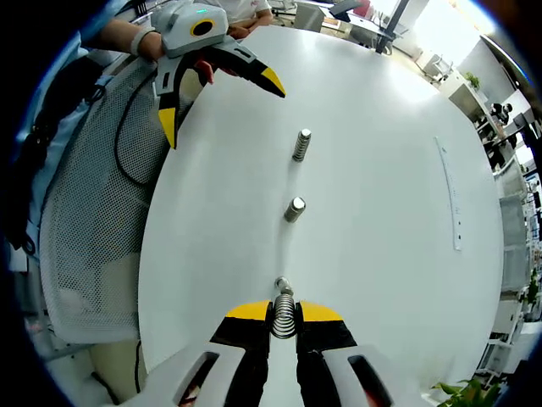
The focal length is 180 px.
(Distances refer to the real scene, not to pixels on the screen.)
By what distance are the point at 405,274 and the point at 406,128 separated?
1.020 feet

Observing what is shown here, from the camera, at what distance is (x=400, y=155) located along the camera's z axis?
0.27 metres

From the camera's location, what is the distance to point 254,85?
0.28 metres

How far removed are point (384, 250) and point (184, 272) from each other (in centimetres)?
27.8

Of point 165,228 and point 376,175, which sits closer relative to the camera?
point 165,228

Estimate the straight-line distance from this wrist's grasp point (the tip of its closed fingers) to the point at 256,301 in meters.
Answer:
0.09

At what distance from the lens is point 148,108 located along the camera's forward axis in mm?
196

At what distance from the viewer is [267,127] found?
0.25 metres

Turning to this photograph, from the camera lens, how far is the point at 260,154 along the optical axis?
0.795 feet

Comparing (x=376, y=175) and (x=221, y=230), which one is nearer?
(x=221, y=230)

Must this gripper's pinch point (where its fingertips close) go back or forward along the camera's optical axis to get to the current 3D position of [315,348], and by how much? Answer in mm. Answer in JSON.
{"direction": "back", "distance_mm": 66}

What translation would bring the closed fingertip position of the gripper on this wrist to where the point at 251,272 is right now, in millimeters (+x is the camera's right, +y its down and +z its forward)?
(-38, 6, 83)

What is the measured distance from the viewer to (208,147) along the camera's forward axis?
0.24 metres

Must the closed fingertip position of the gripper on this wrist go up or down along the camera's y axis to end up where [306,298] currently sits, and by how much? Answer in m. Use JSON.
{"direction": "down", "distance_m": 0.041}

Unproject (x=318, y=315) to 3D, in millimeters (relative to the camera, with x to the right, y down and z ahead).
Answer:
(21, 53, 85)

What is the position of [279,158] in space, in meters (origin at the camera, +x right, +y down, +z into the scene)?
(0.000, -0.081, 0.244)

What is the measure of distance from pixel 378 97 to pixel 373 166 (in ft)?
0.72

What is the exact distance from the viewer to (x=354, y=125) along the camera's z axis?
0.27 m

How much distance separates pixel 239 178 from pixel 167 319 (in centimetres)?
22.3

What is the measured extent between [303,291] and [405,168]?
0.28 m

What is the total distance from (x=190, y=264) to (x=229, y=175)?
0.13 m

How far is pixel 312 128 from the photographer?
0.26 metres

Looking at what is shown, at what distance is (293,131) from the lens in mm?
257

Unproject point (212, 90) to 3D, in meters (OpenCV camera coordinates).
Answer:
(-0.133, -0.247, 0.268)

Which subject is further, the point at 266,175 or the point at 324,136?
the point at 324,136
